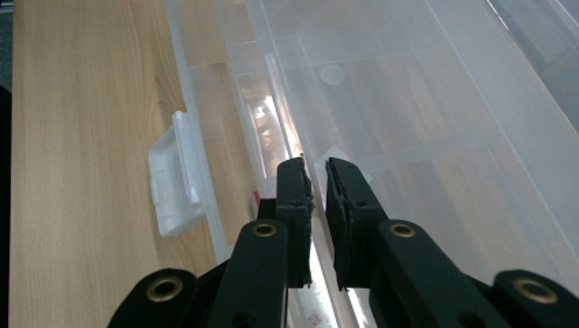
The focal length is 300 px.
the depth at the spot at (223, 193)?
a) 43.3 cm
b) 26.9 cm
b
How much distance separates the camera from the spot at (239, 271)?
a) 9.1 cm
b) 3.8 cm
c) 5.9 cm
c
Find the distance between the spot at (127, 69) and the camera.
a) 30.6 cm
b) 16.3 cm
a
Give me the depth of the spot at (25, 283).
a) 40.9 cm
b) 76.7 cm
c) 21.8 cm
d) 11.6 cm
c
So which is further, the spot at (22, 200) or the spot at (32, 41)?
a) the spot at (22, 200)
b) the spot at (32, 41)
b
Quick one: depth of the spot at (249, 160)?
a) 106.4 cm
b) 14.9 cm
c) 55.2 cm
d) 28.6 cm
d
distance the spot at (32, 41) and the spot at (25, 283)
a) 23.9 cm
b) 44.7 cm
a
